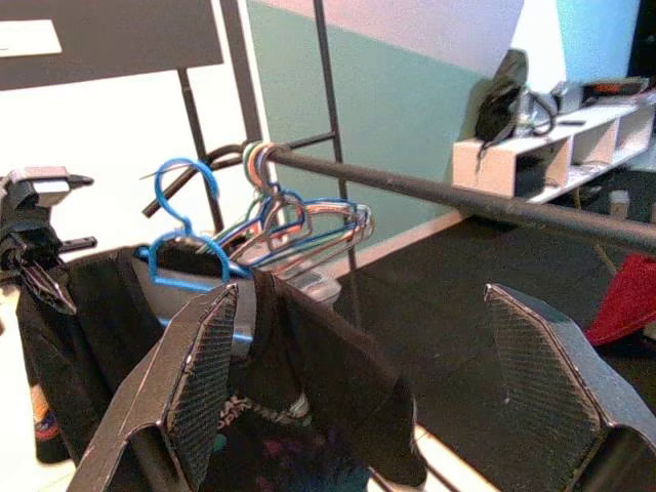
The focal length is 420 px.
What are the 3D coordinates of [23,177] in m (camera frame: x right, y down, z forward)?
(-0.297, -0.061, 0.404)

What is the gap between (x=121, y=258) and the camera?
39.7 centimetres

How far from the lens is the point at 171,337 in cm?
8.7

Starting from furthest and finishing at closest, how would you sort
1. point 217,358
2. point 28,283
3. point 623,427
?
point 28,283, point 217,358, point 623,427

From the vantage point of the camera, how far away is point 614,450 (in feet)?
0.22

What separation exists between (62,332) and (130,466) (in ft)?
1.36

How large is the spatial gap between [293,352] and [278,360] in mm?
18

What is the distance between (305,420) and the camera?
1.477 feet

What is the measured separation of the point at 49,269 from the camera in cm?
42.1

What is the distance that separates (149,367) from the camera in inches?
3.14

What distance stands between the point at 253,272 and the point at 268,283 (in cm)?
2.2

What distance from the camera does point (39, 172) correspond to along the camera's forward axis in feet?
1.37

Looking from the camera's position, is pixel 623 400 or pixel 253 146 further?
pixel 253 146

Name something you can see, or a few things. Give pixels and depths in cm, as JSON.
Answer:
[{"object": "shirt", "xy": [309, 370], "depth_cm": 41.7}]

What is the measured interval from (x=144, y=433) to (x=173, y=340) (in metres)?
0.02

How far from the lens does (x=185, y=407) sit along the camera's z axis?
74mm

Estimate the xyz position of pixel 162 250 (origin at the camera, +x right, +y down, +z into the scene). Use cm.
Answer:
(-16.1, 1.0, 40.3)
